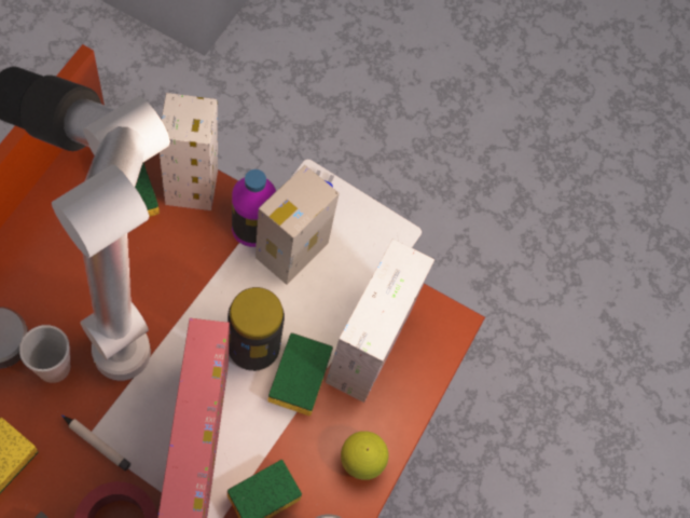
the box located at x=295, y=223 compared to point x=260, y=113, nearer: The box located at x=295, y=223
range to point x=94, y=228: 0.9m
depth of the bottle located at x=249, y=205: 1.5m
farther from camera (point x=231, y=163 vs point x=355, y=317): Point x=231, y=163
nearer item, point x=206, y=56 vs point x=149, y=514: Point x=149, y=514
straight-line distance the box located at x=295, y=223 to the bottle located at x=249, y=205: 0.1m
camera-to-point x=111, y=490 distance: 1.4m
